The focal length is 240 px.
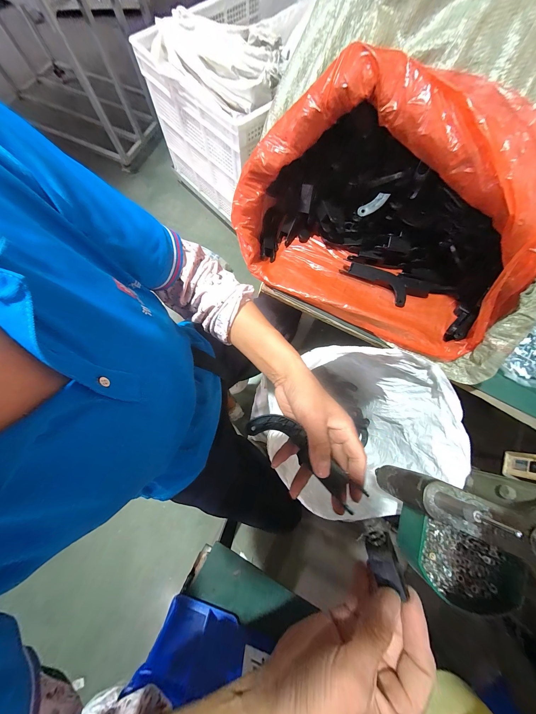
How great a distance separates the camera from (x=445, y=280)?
0.470m

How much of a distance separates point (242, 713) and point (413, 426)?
1.627 feet

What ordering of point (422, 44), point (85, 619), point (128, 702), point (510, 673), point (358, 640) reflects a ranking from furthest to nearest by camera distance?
point (85, 619) > point (510, 673) > point (422, 44) > point (128, 702) > point (358, 640)

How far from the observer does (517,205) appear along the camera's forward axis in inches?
11.15

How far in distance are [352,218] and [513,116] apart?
23.4 centimetres

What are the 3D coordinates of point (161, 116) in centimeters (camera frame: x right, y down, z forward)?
(-42.5, -95.6, 94.7)

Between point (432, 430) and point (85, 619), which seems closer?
point (432, 430)

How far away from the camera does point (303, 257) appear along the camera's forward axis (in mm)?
529

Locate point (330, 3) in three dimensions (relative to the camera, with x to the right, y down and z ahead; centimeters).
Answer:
(8.6, -48.9, 32.9)

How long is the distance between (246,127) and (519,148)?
815mm

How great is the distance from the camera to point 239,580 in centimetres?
37.8

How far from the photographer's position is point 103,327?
207 millimetres

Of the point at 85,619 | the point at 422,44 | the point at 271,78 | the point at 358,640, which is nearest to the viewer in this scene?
the point at 358,640

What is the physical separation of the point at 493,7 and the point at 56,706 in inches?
30.64

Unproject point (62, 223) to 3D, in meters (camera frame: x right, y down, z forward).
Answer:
(-0.158, -0.102, 0.183)

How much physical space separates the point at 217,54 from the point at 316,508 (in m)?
1.224

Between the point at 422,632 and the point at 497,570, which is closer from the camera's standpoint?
the point at 422,632

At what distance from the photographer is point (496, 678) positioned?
0.378 meters

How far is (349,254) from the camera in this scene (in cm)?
51.9

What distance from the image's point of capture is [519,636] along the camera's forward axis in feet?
1.272

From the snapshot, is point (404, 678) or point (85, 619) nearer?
point (404, 678)

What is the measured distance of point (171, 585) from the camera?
1.065m

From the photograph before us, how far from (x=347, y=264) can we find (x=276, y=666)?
22.65 inches
